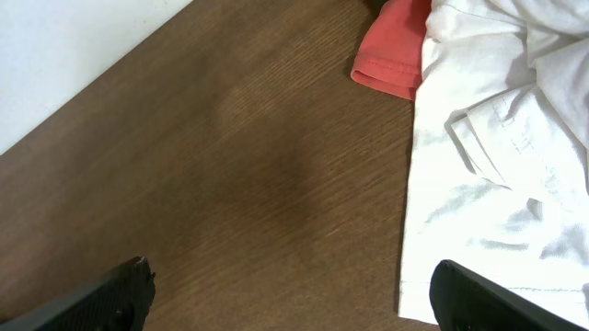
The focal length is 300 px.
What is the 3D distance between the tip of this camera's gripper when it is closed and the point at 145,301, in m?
0.045

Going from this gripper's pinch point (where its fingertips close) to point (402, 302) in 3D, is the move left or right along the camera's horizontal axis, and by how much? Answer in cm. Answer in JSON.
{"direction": "right", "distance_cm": 6.7}

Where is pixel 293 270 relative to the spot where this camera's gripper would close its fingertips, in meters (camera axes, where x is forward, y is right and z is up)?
(0.113, 0.001, -0.039)

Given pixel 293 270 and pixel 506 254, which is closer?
pixel 506 254

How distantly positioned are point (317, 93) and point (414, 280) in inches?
5.69

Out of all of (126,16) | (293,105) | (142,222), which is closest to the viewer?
(293,105)

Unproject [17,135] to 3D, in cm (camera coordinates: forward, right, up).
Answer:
(34.0, -31.5, 3.3)

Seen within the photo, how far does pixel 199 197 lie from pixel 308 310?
0.122m

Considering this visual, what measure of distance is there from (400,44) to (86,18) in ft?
0.905

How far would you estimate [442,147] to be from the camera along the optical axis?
0.187 meters

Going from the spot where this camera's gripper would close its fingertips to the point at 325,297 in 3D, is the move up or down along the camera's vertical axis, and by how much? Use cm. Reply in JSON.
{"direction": "down", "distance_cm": 5.3}

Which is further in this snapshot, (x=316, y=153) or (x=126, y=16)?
(x=126, y=16)

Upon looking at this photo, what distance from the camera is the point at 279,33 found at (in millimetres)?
250

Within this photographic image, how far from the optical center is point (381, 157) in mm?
203

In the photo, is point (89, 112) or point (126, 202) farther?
point (89, 112)

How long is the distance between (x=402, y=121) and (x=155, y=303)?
9.33 inches

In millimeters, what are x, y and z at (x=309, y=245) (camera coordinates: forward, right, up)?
(207, 12, -57)

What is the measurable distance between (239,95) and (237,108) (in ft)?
0.040

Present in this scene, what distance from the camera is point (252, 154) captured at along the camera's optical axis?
9.29 inches

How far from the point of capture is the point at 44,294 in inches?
11.10

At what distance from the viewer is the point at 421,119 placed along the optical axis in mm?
194

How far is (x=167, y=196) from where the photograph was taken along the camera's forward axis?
0.256 m

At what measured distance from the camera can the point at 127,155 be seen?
28.1 cm

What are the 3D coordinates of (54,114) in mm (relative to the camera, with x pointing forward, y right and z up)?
(329, -264, 56)

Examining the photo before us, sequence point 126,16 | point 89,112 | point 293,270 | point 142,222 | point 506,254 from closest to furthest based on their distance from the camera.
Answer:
point 506,254
point 293,270
point 142,222
point 126,16
point 89,112

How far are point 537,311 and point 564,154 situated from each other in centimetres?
13.0

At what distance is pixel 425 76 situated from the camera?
0.192 m
